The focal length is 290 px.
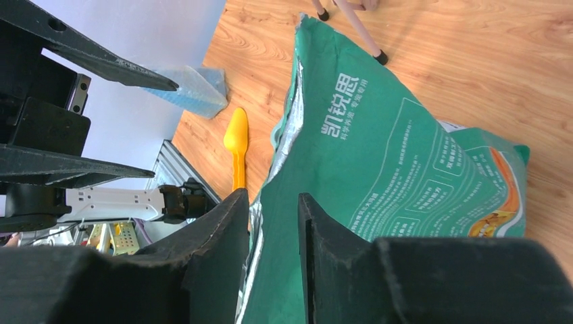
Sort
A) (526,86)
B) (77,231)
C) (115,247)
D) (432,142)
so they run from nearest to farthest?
(432,142), (526,86), (115,247), (77,231)

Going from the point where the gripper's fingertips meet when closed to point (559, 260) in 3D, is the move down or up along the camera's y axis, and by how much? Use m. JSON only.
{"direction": "down", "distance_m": 0.101}

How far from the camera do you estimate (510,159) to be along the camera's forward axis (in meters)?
0.28

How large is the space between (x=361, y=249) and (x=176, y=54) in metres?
0.90

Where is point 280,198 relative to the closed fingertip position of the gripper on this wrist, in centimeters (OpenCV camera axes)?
(0.4, 0.5, 2.3)

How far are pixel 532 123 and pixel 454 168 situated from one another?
246mm

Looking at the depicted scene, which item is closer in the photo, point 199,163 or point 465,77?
point 465,77

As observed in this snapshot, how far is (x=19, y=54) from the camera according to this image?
0.19m

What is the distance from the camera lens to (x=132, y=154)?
914mm

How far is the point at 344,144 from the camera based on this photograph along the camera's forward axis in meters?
0.20

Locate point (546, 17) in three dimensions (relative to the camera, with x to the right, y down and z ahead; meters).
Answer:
(0.339, -0.184, 0.371)

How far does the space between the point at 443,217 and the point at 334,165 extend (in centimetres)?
13.1

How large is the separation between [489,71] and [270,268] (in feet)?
1.38

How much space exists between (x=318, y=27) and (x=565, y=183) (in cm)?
37.9

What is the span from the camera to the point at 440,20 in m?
0.45

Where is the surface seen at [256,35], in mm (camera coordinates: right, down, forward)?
(-68, -313, 725)

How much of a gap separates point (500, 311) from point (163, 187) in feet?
2.35

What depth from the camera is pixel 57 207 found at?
47.0 centimetres

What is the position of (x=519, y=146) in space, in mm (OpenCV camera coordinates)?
(303, -17, 368)

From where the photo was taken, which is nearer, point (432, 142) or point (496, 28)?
point (432, 142)

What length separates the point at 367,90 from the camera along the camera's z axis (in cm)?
19.0

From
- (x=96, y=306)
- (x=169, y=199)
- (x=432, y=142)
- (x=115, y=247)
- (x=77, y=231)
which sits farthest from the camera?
(x=77, y=231)

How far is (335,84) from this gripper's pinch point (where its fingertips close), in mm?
84

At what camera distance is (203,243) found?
0.08 metres

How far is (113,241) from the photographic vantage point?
0.94m

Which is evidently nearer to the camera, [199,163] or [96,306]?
[96,306]

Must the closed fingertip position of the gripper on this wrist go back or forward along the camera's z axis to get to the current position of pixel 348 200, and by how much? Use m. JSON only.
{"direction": "forward", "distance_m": 0.063}
